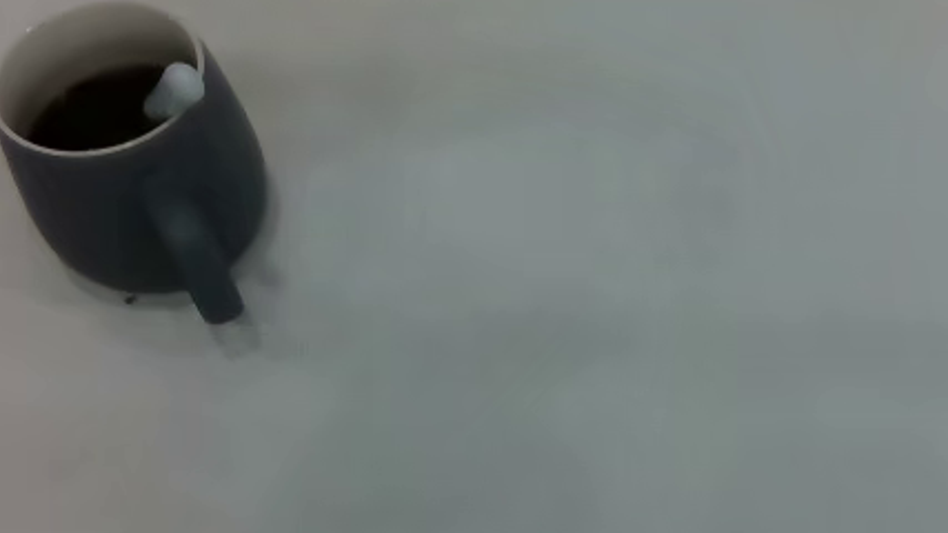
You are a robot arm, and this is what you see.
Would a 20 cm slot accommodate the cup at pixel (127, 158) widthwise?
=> Yes
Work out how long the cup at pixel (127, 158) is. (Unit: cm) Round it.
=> 13 cm
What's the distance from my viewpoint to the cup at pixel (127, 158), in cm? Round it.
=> 50 cm
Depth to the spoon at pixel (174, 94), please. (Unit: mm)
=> 508 mm
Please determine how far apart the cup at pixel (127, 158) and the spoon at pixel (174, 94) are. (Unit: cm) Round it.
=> 3 cm
